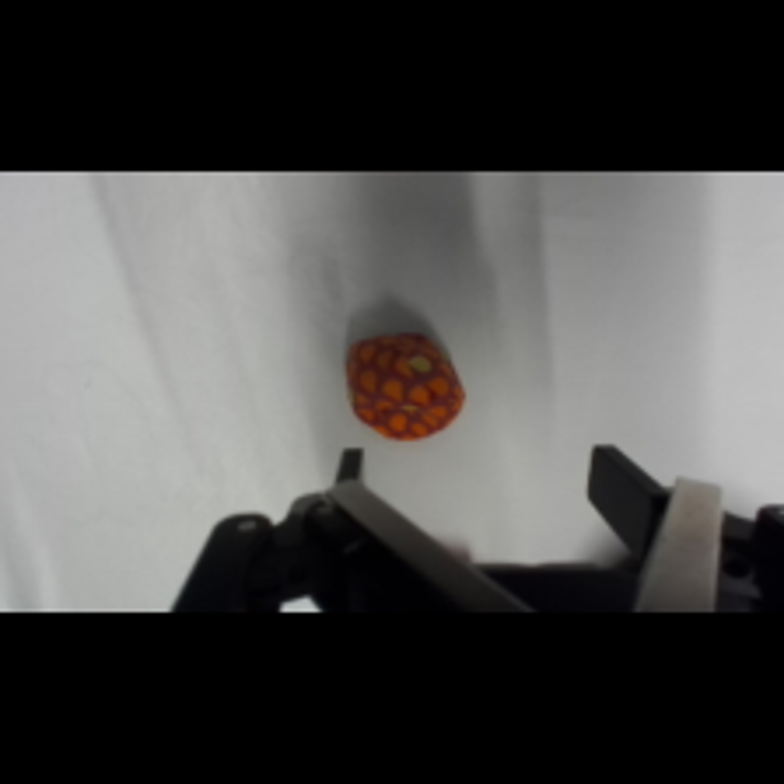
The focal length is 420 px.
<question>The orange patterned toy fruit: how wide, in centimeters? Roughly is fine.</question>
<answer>6 centimeters</answer>
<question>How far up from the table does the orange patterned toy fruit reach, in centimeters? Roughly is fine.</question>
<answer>6 centimeters</answer>
